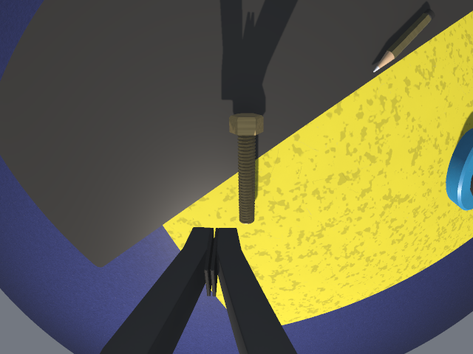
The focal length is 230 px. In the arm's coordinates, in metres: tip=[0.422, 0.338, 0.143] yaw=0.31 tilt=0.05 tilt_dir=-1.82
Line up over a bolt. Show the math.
Bolt: pixel (246, 161)
Where the gripper would land: (223, 188)
Gap right in the image ≈ 0.015 m
Gap up in the image ≈ 0.029 m
Image right, in the arm's axes = (cos(yaw), sin(yaw)) = (cos(0.31), sin(0.31)) = (0.952, 0.305)
Image up, in the arm's axes = (-sin(yaw), cos(yaw)) = (-0.305, 0.952)
Move = gap right × image right + gap up × image up = 0.015 × (0.952, 0.305) + 0.029 × (-0.305, 0.952) = (0.005, 0.032) m
New position = tip + move = (0.422, 0.338) + (0.005, 0.032) = (0.427, 0.370) m
Distance to move = √(0.005² + 0.032²) = 0.032 m
Lined up before moving (within 0.02 m)? 0.032 ≥ 0.02, so no
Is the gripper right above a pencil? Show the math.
Pencil: pixel (406, 38)
Where the gripper would land: (223, 188)
Gap right in the image ≈ 0.129 m
Gap up in the image ≈ 0.125 m
Image right, in the arm's axes = (cos(yaw), sin(yaw)) = (cos(0.31), sin(0.31)) = (0.952, 0.305)
Image up, in the arm's axes = (-sin(yaw), cos(yaw)) = (-0.305, 0.952)
Move = gap right × image right + gap up × image up = 0.129 × (0.952, 0.305) + 0.125 × (-0.305, 0.952) = (0.085, 0.158) m
New position = tip + move = (0.422, 0.338) + (0.085, 0.158) = (0.507, 0.496) m
Distance to move = √(0.085² + 0.158²) = 0.179 m
Lined up (within 0.02 m)? 0.179 ≥ 0.02, so no
